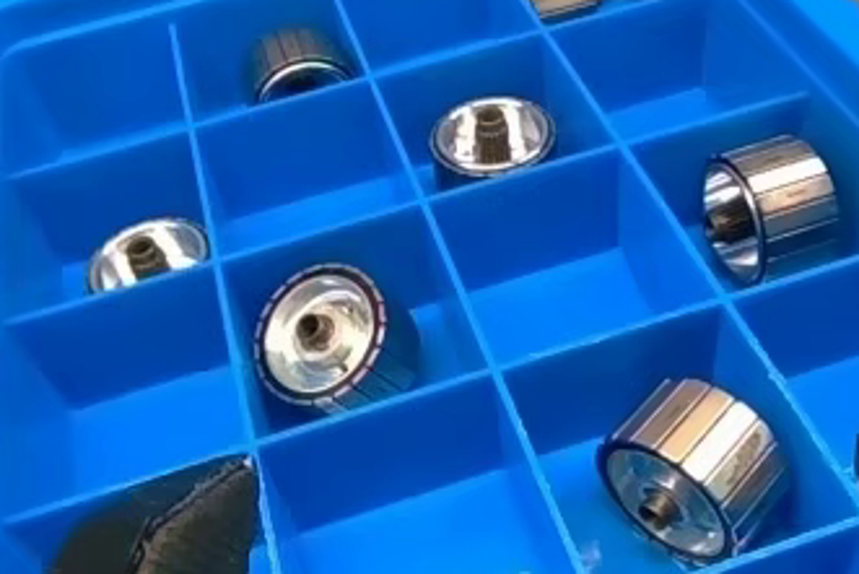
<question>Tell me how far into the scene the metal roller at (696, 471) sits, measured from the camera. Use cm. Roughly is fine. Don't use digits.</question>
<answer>twenty centimetres</answer>
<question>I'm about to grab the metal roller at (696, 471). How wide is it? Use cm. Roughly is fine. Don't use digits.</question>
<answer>three centimetres</answer>
